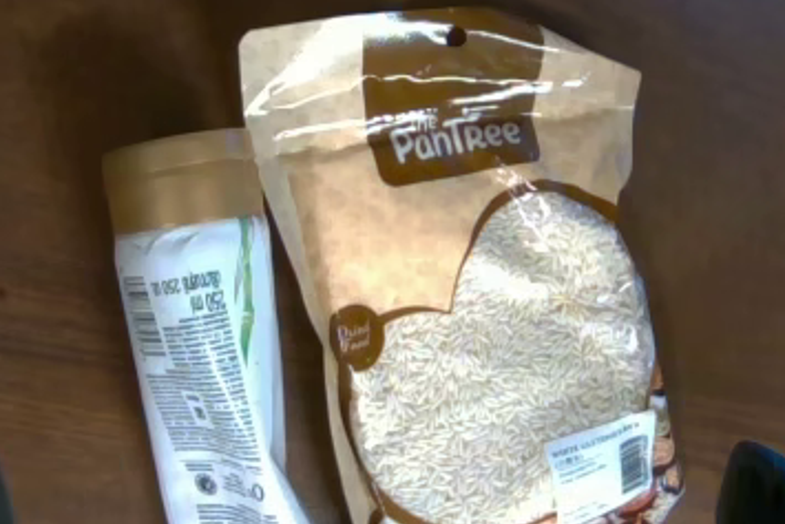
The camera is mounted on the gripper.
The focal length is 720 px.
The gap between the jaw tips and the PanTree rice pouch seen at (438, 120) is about 195 millimeters.
